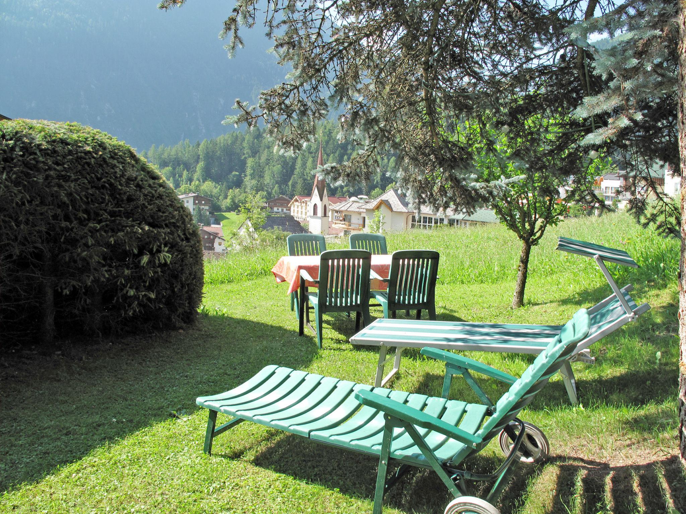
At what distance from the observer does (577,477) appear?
2.67 m

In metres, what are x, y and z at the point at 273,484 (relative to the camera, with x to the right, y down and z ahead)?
(-0.40, 1.29, 2.85)

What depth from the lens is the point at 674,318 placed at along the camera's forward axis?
16.8 feet

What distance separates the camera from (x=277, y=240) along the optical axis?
17516mm

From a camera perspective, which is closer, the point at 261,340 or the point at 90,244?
the point at 90,244

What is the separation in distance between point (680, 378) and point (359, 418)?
1.67 meters

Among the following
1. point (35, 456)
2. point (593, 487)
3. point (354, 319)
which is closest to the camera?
point (593, 487)

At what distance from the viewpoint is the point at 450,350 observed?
4781mm

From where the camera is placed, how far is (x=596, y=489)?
255cm

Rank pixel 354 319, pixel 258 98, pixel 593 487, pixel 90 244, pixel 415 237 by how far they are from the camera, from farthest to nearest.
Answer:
1. pixel 415 237
2. pixel 354 319
3. pixel 258 98
4. pixel 90 244
5. pixel 593 487

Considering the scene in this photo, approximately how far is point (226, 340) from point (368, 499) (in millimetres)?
3471

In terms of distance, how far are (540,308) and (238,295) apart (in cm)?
484

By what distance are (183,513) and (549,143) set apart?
15.3 feet

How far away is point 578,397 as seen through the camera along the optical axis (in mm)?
3791

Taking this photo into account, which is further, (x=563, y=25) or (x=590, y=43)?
(x=563, y=25)

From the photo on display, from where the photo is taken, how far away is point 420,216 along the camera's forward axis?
702 centimetres

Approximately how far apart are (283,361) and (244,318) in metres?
2.01

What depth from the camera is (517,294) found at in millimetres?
7387

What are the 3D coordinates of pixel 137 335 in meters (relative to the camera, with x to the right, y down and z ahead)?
(-2.25, 0.86, 5.50)

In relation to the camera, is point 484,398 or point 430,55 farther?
point 430,55

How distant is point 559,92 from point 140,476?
5.15m

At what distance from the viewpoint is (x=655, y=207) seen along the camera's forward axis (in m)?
5.12

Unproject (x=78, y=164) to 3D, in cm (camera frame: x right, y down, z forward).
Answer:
(-248, -87, 470)
